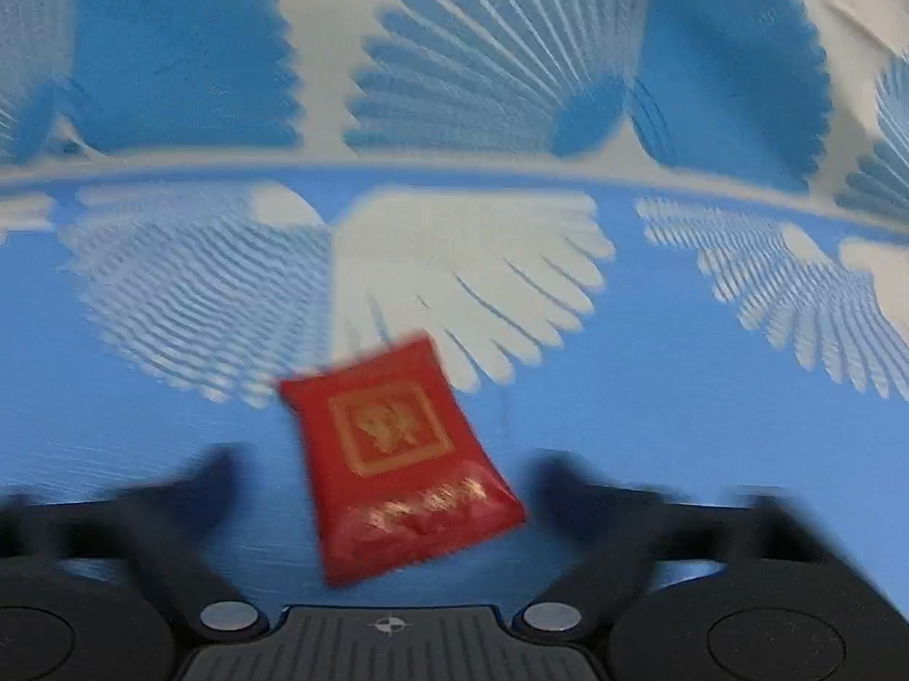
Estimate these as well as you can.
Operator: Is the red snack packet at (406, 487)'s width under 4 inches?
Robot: yep
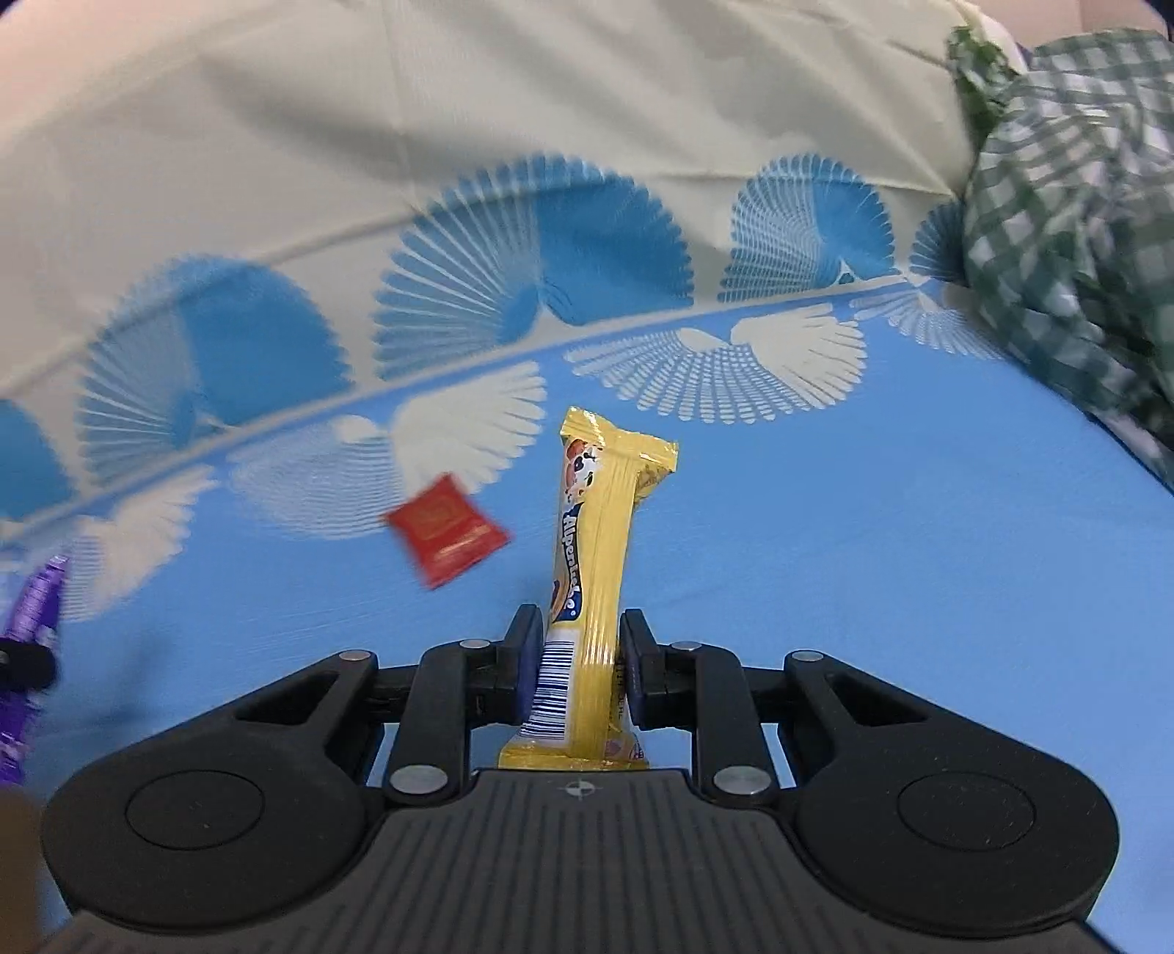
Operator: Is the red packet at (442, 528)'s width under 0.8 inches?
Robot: nope
